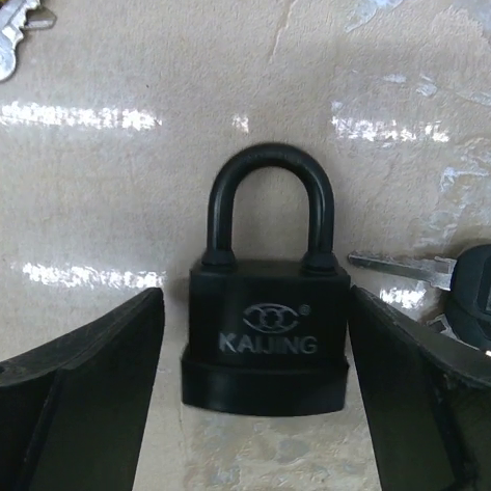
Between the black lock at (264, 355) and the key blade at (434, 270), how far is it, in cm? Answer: Looks like 6.7 centimetres.
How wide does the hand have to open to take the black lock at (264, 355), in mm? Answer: Just about 52 millimetres.
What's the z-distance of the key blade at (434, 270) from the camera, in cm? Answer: Around 14.3 centimetres.
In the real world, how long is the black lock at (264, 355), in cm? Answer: Roughly 8.9 centimetres at its longest.
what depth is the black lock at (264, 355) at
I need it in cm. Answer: It's 13.1 centimetres away.
